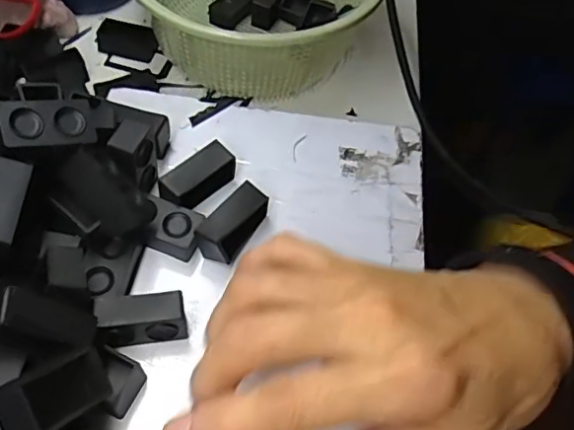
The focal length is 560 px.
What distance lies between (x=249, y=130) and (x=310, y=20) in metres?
0.14

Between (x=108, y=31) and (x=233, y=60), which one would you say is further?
(x=108, y=31)

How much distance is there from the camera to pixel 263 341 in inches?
7.23

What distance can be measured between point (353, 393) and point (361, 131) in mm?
211

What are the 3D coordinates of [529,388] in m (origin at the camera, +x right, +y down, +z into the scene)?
(0.081, 0.058, 0.193)

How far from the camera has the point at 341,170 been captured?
0.33 meters

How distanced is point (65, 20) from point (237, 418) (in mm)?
357

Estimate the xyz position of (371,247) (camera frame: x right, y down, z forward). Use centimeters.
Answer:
(4.5, 1.7, 30.5)

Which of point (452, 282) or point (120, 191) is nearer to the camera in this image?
point (452, 282)

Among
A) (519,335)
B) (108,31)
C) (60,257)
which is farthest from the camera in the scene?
(108,31)

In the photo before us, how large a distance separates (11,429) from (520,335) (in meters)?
0.18

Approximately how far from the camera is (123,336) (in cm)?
24.9

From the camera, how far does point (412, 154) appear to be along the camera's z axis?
34.2 centimetres

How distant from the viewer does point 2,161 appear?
9.31 inches

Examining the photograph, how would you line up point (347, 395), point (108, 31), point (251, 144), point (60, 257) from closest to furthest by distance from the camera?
1. point (347, 395)
2. point (60, 257)
3. point (251, 144)
4. point (108, 31)

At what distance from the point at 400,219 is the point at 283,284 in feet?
0.43

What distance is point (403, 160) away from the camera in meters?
0.34

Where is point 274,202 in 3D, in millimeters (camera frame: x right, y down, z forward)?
(-8, -7, 315)

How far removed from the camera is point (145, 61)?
0.42 m

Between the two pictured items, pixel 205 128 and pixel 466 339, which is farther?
pixel 205 128

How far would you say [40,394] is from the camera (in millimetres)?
193

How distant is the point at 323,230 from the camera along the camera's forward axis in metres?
0.31

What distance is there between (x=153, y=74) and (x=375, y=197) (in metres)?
0.20
